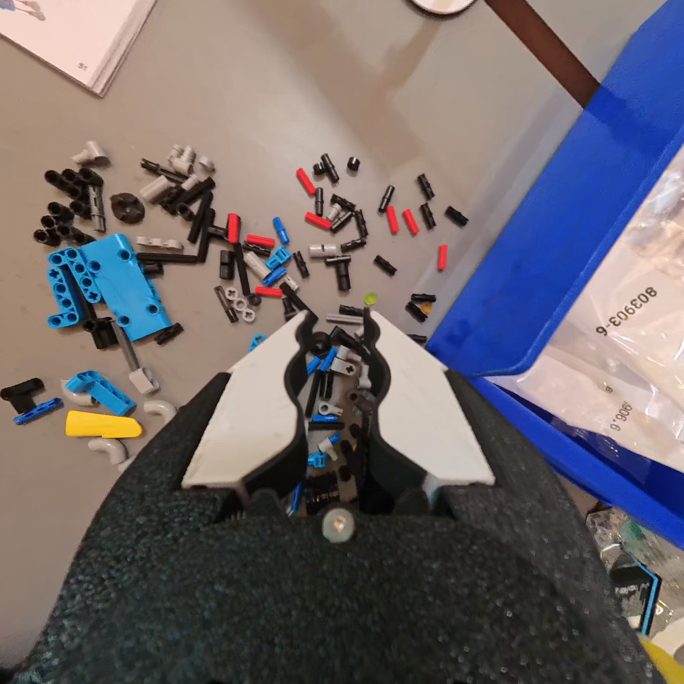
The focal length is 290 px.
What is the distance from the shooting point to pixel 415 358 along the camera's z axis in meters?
0.100

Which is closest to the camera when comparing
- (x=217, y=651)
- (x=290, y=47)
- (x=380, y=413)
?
(x=217, y=651)

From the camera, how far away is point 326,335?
18.1 cm

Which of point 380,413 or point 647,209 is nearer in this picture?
point 380,413

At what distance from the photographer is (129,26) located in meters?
0.153

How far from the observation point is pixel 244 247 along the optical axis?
0.169m

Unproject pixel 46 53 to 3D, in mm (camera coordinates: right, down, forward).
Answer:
(-152, -149, 148)

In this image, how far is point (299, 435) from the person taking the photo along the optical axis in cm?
7.3

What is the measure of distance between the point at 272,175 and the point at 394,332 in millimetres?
129

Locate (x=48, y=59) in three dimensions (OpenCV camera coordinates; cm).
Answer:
(-15.1, -14.6, 14.8)

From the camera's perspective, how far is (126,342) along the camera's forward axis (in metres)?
0.165

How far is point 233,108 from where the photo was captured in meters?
0.166

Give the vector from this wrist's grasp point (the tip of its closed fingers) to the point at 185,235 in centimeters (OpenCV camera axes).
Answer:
(-9.1, -4.8, 1.6)

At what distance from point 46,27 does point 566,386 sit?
0.333 meters

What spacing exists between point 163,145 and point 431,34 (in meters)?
0.177

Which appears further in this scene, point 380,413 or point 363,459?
point 363,459

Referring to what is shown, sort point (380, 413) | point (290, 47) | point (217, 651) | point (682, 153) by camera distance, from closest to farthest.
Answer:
point (217, 651) < point (380, 413) < point (682, 153) < point (290, 47)

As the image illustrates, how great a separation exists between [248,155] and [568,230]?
170 mm

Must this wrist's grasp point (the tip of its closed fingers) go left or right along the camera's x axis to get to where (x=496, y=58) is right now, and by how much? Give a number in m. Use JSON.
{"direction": "right", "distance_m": 0.101}

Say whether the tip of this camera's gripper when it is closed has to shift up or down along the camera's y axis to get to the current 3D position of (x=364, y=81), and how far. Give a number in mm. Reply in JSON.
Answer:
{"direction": "up", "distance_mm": 144}

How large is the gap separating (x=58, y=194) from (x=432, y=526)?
0.758 feet

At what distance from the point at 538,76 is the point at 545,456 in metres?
0.244

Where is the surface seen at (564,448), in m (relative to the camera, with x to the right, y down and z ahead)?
(0.124, 0.059, 0.160)

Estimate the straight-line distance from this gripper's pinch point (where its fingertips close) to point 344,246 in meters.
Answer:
0.051

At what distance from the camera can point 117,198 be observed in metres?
0.157

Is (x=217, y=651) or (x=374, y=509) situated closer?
(x=217, y=651)

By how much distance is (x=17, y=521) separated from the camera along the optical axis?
168mm
